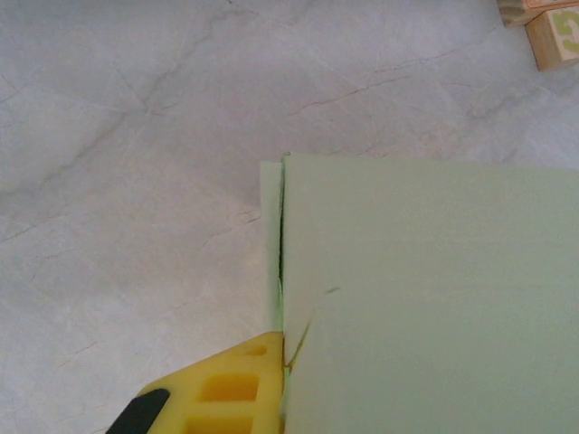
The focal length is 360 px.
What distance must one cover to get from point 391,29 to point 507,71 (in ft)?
0.249

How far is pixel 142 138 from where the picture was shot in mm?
163

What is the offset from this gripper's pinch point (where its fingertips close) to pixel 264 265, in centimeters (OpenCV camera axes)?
(-1.0, -1.3, 7.5)

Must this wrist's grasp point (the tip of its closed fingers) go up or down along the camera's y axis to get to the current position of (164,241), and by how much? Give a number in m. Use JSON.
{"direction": "up", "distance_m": 0.024}

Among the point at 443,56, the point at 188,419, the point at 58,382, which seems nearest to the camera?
the point at 188,419

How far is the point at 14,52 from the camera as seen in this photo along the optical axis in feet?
0.510

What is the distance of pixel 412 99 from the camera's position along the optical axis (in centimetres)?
19.3

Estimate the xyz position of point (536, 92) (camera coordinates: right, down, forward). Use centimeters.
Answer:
(15.1, -7.5, 21.1)

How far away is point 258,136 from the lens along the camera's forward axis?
174 mm

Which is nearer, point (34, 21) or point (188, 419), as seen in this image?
point (188, 419)

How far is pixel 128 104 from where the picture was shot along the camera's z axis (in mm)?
163

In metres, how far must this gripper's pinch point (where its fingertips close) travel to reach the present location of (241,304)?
0.075

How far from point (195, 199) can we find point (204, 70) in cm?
6.4

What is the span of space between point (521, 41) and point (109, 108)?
236mm

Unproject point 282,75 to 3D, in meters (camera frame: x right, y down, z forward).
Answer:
(-0.001, -0.072, 0.180)

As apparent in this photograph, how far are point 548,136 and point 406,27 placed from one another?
4.22 inches

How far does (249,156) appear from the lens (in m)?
0.172

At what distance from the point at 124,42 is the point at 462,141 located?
182 millimetres

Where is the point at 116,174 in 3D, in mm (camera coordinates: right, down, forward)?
(-76, -19, 159)

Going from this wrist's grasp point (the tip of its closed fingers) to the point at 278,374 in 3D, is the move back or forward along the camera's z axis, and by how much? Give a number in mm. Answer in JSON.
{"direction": "back", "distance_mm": 24}

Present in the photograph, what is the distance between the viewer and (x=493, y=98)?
20.4 centimetres

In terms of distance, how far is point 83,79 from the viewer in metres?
0.160

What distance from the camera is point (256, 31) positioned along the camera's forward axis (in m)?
0.179

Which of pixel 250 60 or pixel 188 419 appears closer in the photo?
pixel 188 419

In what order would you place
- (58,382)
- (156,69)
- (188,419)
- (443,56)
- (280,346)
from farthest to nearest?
1. (443,56)
2. (156,69)
3. (58,382)
4. (280,346)
5. (188,419)
